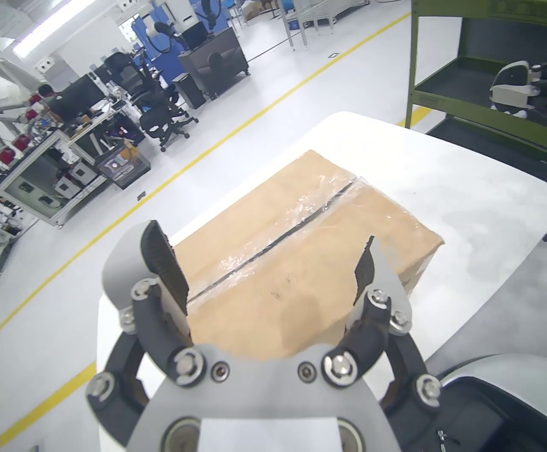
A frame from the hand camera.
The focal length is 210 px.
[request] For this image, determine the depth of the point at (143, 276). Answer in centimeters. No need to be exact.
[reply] I'd say 9 cm.
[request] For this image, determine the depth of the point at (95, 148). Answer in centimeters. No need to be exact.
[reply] I'd say 255 cm.
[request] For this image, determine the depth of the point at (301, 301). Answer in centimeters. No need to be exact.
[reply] I'd say 22 cm.
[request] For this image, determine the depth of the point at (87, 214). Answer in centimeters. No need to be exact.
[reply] I'd say 266 cm.
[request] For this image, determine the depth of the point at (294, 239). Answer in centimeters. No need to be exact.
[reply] I'd say 26 cm.
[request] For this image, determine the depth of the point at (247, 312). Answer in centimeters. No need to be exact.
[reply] I'd say 23 cm.
